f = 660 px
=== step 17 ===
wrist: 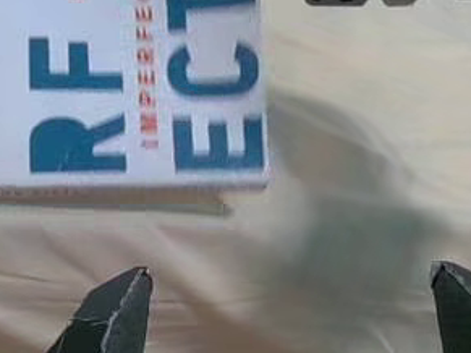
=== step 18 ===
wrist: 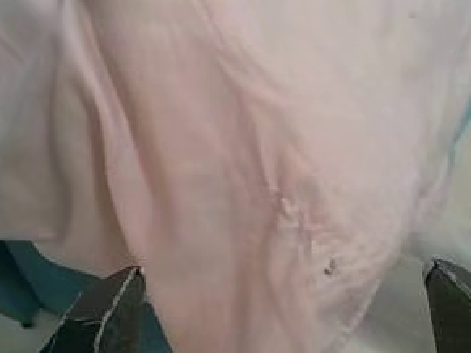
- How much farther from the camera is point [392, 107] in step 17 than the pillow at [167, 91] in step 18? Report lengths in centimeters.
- 22.3 centimeters
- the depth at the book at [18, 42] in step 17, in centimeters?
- 27.6 centimeters
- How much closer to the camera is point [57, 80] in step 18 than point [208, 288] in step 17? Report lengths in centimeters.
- 7.6 centimeters
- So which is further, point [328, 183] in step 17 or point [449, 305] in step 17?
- point [328, 183] in step 17
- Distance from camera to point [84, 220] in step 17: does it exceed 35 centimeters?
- no
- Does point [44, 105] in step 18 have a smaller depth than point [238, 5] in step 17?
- yes
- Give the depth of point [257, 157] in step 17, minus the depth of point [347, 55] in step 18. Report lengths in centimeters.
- 8.1 centimeters
